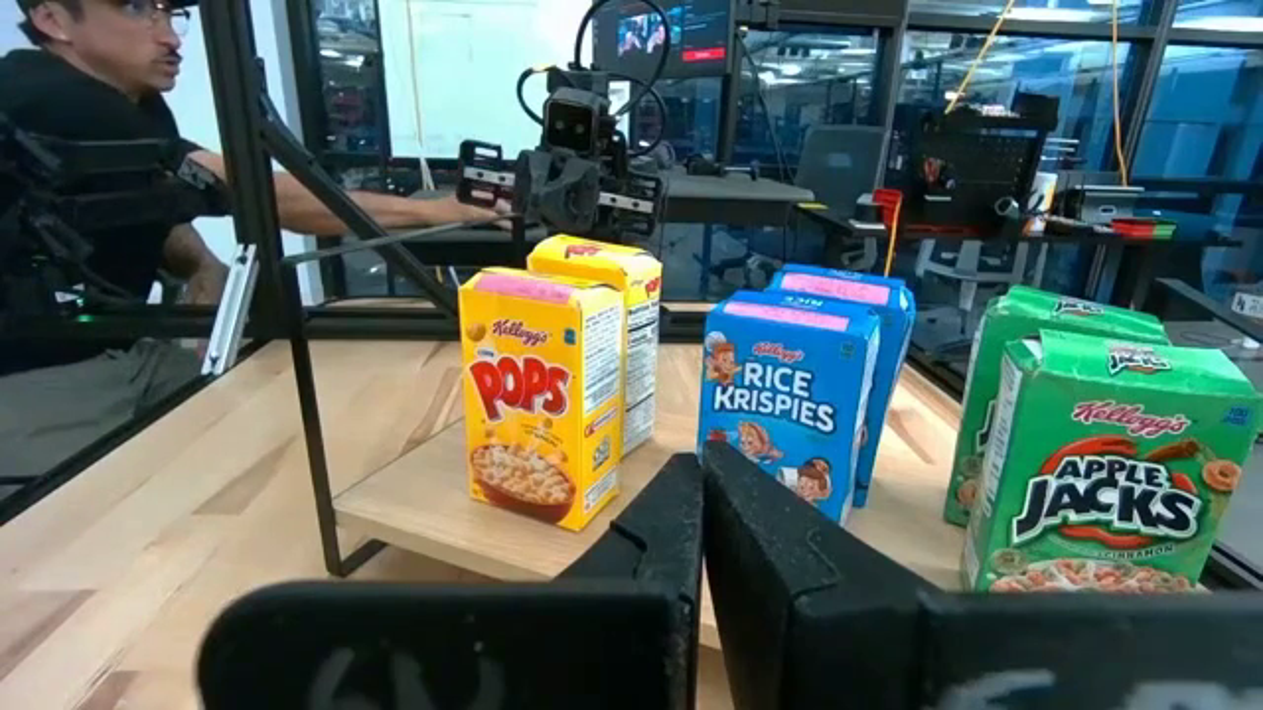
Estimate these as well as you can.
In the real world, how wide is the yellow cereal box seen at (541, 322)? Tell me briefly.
Maybe 8.1 centimetres.
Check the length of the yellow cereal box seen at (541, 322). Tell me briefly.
Roughly 12.4 centimetres at its longest.
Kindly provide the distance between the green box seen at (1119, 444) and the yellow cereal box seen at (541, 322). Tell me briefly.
Approximately 23.5 centimetres.
